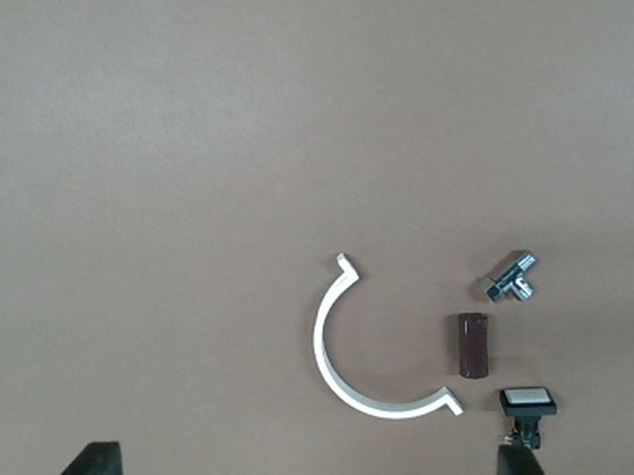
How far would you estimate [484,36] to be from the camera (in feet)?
1.98

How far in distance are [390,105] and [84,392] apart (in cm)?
43.5

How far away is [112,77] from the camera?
0.63m

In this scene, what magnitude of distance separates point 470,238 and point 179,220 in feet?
0.96

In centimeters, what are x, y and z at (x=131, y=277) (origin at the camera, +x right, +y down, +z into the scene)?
(-18.8, 4.1, 65.9)

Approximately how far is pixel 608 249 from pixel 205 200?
406 millimetres

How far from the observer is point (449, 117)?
0.61m

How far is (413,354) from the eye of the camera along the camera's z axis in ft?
2.12

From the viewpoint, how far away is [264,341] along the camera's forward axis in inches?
25.86

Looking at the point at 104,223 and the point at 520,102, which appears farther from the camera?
the point at 104,223

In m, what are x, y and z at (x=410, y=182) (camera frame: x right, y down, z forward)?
(0.093, -0.054, 0.626)

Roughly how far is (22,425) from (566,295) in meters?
0.59

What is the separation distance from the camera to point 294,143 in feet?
2.06

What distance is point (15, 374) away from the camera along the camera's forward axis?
681mm

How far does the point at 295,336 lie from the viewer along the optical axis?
65.4cm

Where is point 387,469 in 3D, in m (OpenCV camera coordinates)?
(0.075, 0.245, 0.665)

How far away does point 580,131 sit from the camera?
1.993 feet

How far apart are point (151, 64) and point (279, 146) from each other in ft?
0.48

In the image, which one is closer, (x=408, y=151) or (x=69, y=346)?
(x=408, y=151)

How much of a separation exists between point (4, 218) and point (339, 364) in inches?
14.70
